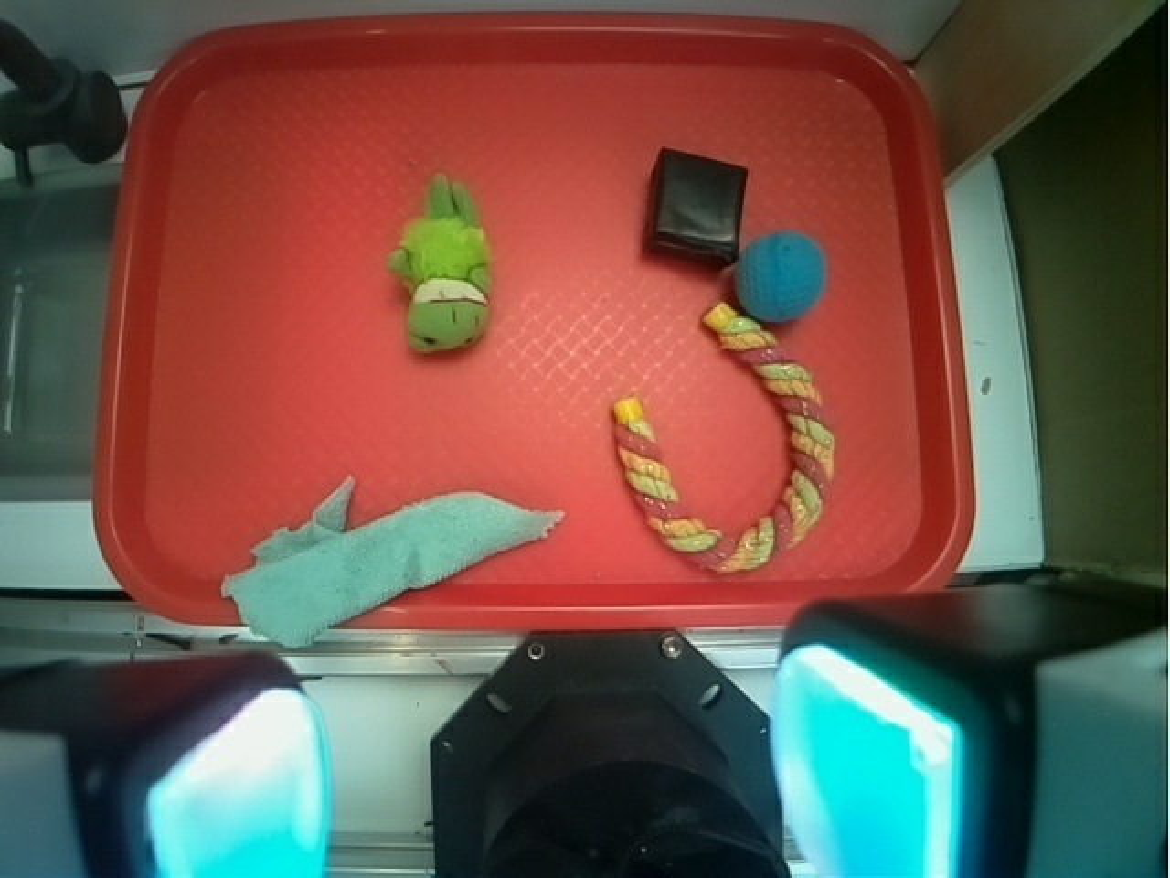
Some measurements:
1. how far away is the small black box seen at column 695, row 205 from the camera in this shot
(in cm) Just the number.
28
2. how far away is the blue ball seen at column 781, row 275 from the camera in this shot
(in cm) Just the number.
27
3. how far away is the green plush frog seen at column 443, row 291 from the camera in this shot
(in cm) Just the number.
27
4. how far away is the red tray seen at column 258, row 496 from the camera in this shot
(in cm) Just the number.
28
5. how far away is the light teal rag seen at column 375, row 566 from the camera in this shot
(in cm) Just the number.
27
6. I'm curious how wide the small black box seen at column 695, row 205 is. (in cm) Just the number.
4
